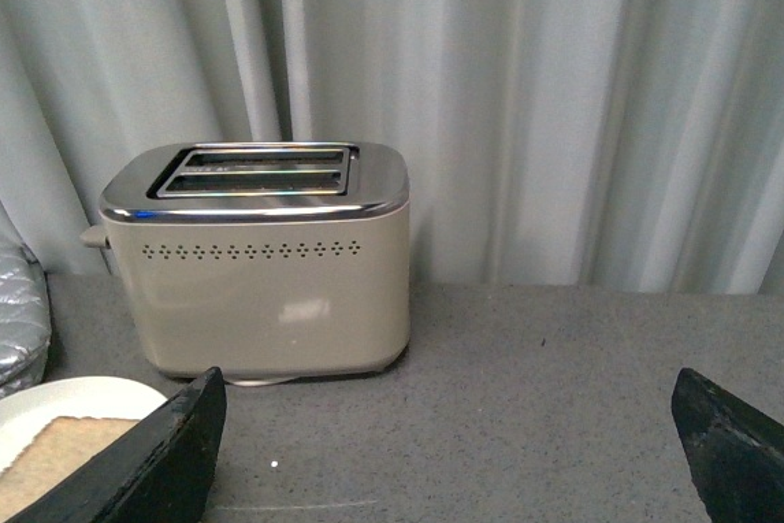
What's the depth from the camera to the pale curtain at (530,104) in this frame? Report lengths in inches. 23.0 inches.
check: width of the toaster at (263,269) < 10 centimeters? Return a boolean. False
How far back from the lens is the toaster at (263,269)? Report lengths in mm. 427 millimeters.
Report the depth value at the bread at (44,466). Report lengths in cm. 32.8 centimeters.
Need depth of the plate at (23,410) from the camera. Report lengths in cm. 44.0 centimeters.
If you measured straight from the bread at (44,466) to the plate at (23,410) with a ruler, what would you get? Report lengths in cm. 14.4 centimeters.
